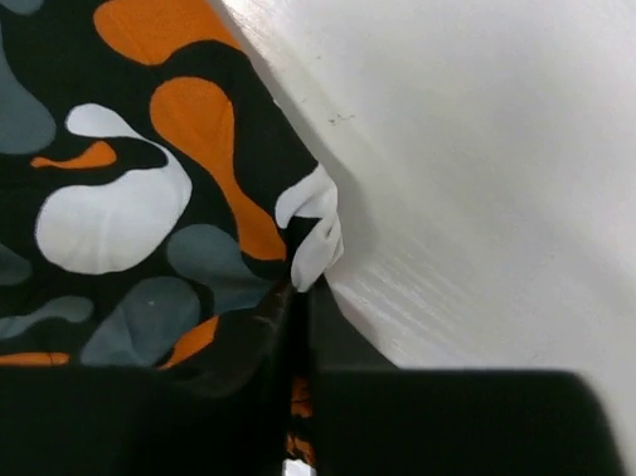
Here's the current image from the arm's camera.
**Compute the depth difference, the surface at (498, 64) minus the surface at (224, 377).
A) 0.03 m
B) 0.01 m
C) 0.06 m
D) 0.12 m**
C

**Which is more close to camera, the surface at (544, 53) or the surface at (488, 460)?
A) the surface at (488, 460)
B) the surface at (544, 53)**
A

**Give the 3D distance separating the surface at (253, 0) and the surface at (224, 377).
A) 0.10 m
B) 0.19 m**
A

**Depth estimate for the surface at (253, 0), please.
A) 0.12 m
B) 0.17 m**
A

**Tell me if the surface at (571, 301) is beyond 0.06 m from the camera.
A) No
B) Yes**
B

**Compute the depth of the surface at (465, 185) in camera coordinates.
A) 0.14 m
B) 0.39 m
C) 0.24 m**
A

